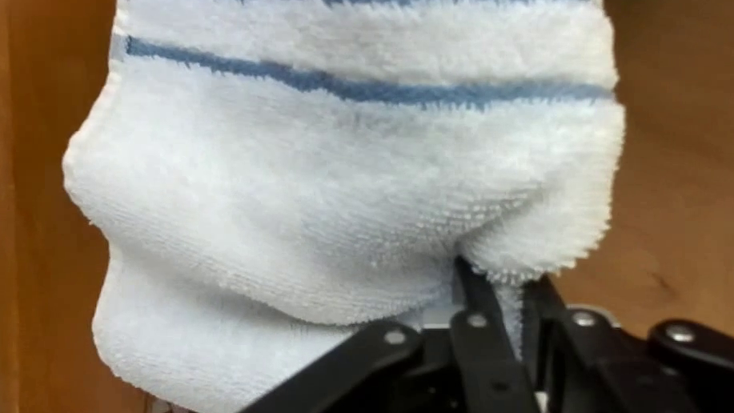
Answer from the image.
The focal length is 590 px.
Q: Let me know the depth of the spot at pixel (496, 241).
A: 13 centimeters
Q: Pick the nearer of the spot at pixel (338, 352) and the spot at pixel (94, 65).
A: the spot at pixel (338, 352)
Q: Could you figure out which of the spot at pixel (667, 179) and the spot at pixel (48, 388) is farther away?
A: the spot at pixel (667, 179)
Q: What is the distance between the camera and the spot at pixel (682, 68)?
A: 42 centimeters
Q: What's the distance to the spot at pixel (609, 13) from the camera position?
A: 45 centimeters
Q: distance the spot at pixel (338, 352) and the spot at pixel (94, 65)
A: 22 centimeters
